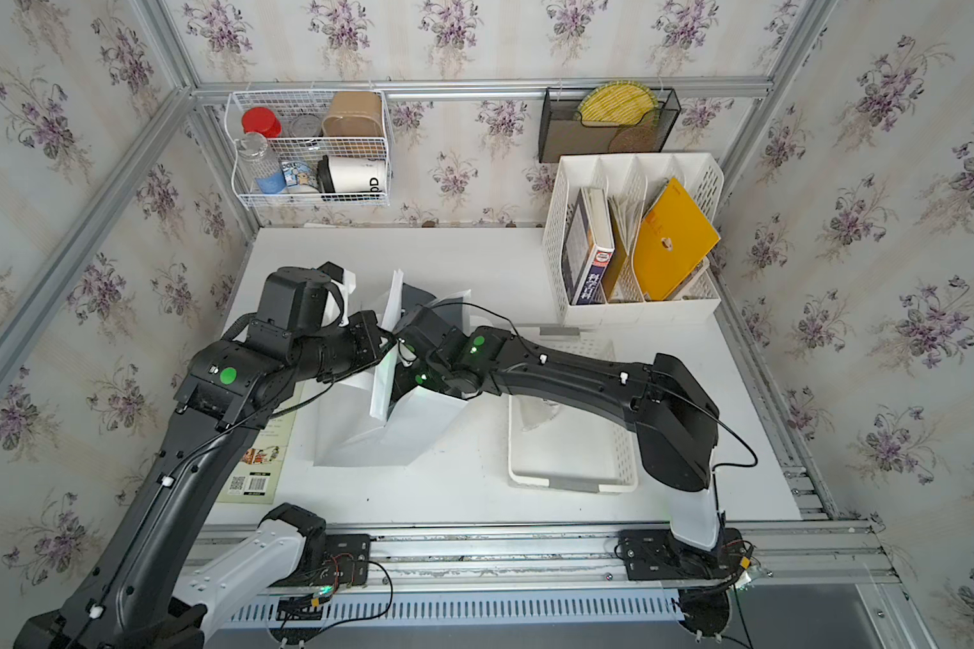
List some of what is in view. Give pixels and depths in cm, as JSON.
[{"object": "white perforated plastic tray", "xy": [560, 448], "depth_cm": 85.7}, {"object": "aluminium rail frame", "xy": [727, 561], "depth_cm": 73.7}, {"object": "beige papers in organizer", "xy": [626, 208], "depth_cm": 94.3}, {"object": "yellow folder", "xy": [677, 236], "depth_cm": 98.5}, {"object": "clear plastic bottle", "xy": [258, 169], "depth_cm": 92.4}, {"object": "white black cylinder can", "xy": [334, 175], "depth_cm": 93.5}]
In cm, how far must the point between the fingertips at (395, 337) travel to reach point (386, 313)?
3.7
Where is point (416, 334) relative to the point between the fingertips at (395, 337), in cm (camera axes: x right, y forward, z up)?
3.3, -3.4, 0.9
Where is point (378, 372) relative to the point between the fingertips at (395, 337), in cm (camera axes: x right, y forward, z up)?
-1.5, -5.4, -3.7
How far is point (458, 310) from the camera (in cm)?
84.1
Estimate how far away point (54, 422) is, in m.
0.663
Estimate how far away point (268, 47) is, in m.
0.914
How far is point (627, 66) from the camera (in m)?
0.958
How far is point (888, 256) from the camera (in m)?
0.772
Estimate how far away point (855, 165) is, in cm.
82.0
